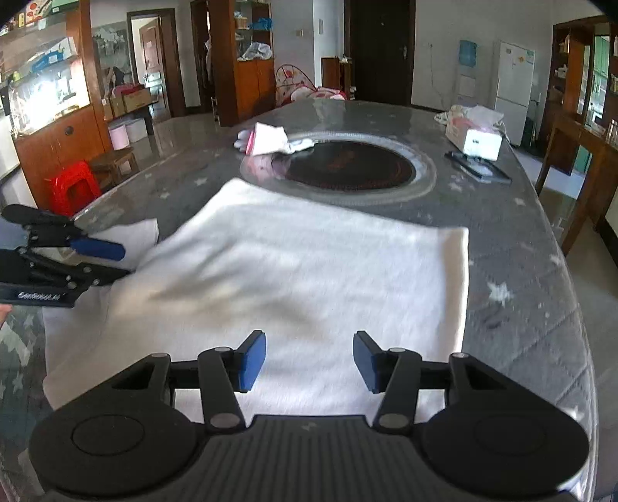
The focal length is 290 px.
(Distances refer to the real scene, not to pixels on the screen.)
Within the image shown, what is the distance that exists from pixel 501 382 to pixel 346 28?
15.514 feet

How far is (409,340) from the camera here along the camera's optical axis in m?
0.188

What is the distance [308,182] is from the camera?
14.91 inches

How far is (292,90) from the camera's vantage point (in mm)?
3093

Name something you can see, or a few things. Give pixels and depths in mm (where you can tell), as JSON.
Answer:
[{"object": "tissue box", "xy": [477, 139], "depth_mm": 450}, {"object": "white garment", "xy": [309, 263], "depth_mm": 251}, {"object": "round dark inset", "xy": [348, 166], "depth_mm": 426}, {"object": "pink band", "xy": [250, 143]}]

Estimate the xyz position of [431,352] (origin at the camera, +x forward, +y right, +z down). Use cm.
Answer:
(17.9, 8.5, 5.9)

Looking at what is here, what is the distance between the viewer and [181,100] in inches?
150.52

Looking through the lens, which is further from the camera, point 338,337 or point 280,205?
point 280,205

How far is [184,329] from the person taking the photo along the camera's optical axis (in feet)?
0.652

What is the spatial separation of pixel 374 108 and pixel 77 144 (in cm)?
196.5

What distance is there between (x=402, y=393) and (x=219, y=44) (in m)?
3.626

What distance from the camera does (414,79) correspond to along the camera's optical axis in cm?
329.5

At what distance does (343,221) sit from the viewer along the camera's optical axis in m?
0.294

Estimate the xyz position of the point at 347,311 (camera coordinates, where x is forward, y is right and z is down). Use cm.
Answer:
(21.0, 2.8, 3.3)

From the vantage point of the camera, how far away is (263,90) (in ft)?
10.310

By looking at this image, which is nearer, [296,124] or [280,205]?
[280,205]

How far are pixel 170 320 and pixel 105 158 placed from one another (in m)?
2.046

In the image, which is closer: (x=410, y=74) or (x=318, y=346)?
(x=318, y=346)
